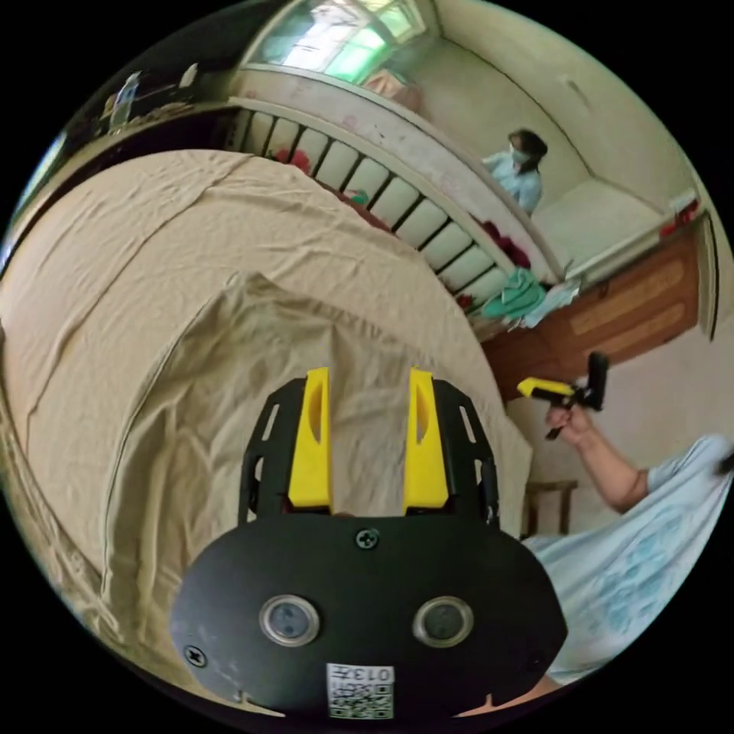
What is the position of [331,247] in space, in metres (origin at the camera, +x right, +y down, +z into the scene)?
(-0.069, -0.219, 0.339)

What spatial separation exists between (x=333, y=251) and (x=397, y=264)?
144mm

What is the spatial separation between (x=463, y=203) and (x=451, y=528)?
37.43 inches

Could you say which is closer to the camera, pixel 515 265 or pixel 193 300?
pixel 193 300

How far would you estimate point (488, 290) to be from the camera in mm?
805

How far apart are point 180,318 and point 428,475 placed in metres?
0.288

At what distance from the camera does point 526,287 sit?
0.681 m

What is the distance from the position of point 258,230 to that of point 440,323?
37.9 centimetres

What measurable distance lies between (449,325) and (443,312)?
32 mm

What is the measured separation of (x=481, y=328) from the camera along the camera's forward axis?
985 millimetres

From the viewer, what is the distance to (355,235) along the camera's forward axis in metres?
0.378

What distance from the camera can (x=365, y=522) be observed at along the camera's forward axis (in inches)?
1.95

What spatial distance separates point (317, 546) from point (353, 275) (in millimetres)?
365

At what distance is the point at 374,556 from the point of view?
0.042m

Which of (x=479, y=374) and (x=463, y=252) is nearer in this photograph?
(x=479, y=374)

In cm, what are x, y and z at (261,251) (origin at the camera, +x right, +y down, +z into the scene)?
(-16.3, -18.0, 26.9)

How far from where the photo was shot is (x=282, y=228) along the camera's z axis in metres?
0.299

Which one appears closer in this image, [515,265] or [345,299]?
[345,299]

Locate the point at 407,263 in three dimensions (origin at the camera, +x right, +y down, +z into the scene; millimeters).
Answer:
(80, -239, 436)

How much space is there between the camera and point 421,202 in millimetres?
646

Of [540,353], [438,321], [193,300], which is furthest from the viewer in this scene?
[540,353]

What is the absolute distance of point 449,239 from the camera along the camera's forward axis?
2.376 feet

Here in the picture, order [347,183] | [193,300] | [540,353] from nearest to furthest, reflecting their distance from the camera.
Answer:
[193,300] → [347,183] → [540,353]
